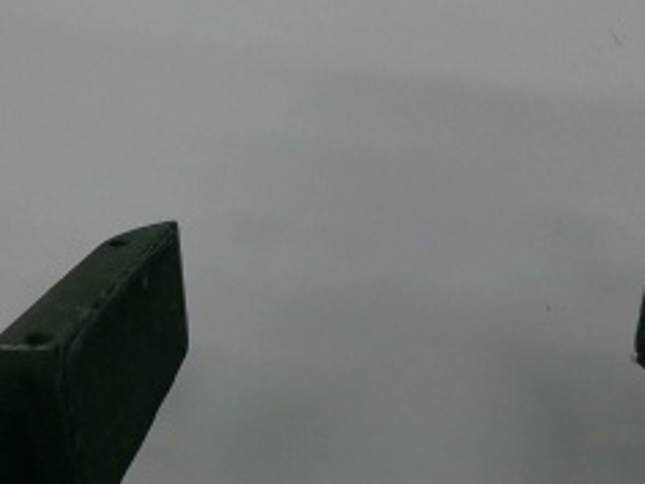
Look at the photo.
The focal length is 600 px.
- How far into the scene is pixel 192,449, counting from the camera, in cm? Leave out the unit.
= 11.5
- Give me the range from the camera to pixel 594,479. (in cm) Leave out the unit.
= 10.8
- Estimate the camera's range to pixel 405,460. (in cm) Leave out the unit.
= 11.2
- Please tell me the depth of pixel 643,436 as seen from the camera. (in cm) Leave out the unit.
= 11.2
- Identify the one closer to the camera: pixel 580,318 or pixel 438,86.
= pixel 580,318
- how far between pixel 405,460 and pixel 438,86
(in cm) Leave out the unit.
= 9.6
